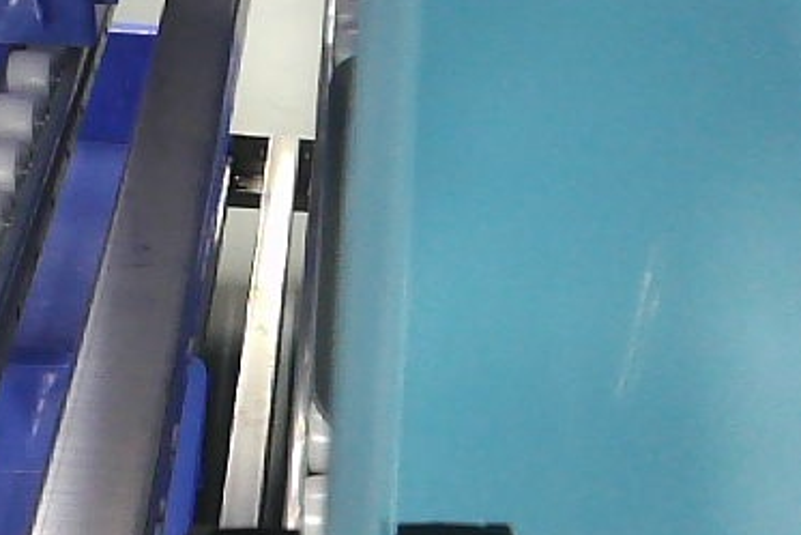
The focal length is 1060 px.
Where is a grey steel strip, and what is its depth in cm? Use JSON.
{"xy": [110, 460], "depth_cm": 37.5}
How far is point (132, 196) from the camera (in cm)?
43.4
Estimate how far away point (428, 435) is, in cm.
20.8
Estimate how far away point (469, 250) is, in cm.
21.5
